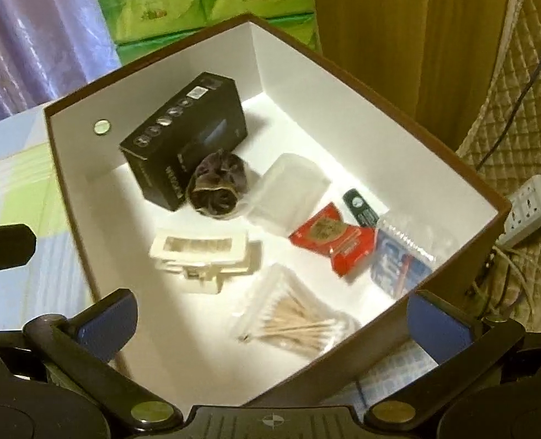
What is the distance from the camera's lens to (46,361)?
0.073 m

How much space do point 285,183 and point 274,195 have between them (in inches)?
0.63

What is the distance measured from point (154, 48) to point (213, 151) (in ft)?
0.628

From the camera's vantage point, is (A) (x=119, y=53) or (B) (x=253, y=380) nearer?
(B) (x=253, y=380)

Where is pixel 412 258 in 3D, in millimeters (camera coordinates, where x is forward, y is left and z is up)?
(263, -94, -26)

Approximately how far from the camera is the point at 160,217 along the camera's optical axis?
414 millimetres

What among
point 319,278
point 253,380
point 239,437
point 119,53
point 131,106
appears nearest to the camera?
point 239,437

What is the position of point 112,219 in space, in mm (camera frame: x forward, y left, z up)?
(418, 168, -1)

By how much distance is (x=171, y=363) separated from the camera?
32.0 cm

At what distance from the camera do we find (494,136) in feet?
2.381

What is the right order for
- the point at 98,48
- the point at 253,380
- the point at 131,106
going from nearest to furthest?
the point at 253,380 → the point at 131,106 → the point at 98,48

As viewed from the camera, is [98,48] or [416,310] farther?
[98,48]

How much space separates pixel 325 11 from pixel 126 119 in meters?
0.371

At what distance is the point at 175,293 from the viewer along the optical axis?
1.177 feet

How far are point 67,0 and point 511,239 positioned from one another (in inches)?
57.83

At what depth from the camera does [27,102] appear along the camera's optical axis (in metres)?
1.322

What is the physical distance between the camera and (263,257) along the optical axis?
1.215 ft

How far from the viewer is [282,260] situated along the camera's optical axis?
1.198ft

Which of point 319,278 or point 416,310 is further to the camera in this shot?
point 319,278

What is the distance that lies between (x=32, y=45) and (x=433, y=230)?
1.477m

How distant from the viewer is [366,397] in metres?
0.288

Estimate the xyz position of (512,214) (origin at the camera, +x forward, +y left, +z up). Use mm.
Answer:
(636, -425, 3)

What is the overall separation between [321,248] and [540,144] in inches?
21.06
